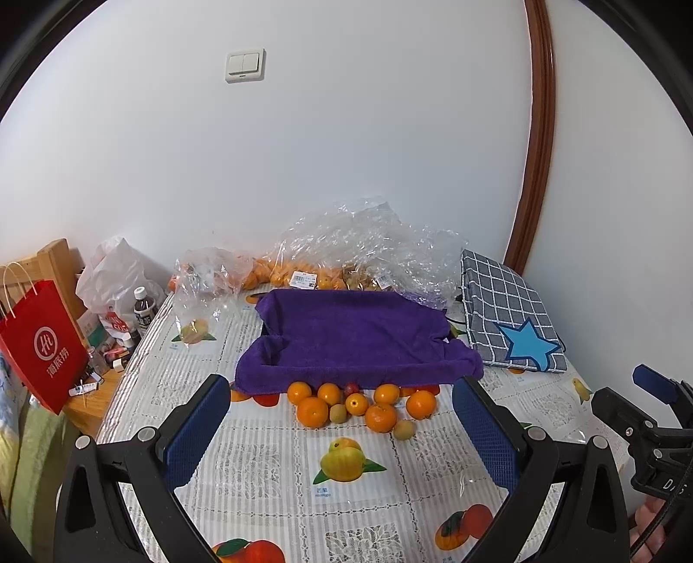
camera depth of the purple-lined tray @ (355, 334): 0.481 m.
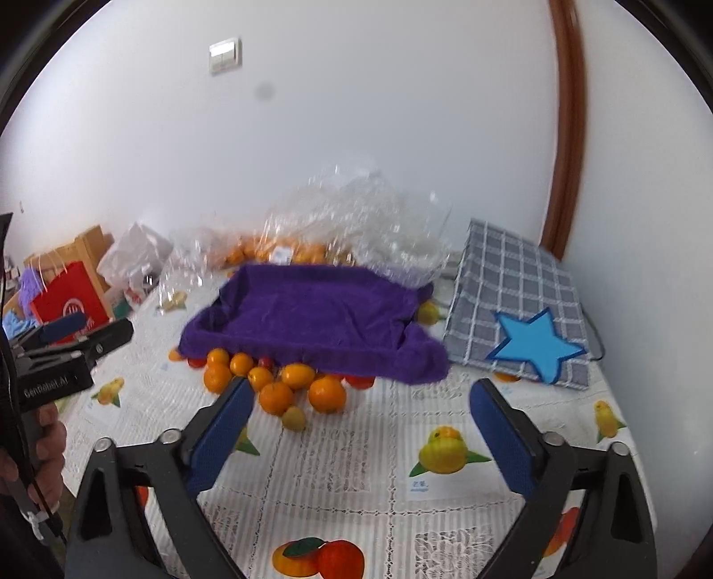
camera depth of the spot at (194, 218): 0.650 m.
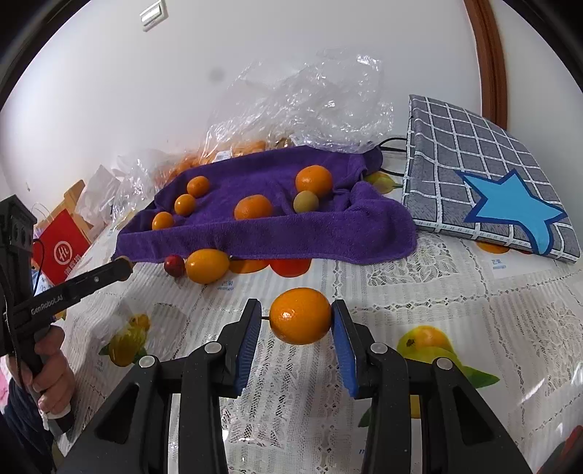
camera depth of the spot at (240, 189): 0.330 m.
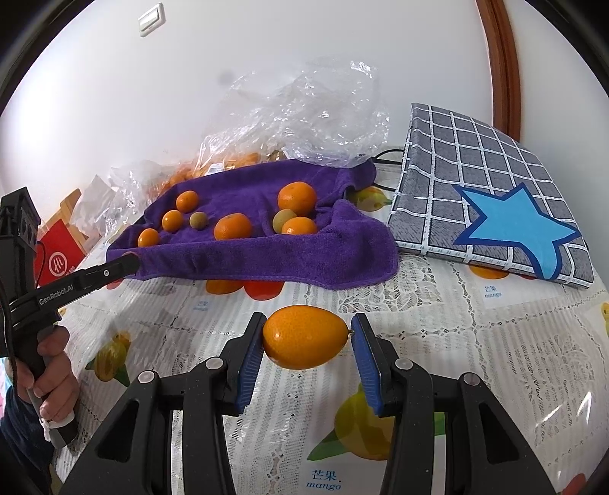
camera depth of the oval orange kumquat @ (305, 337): 0.097 m.
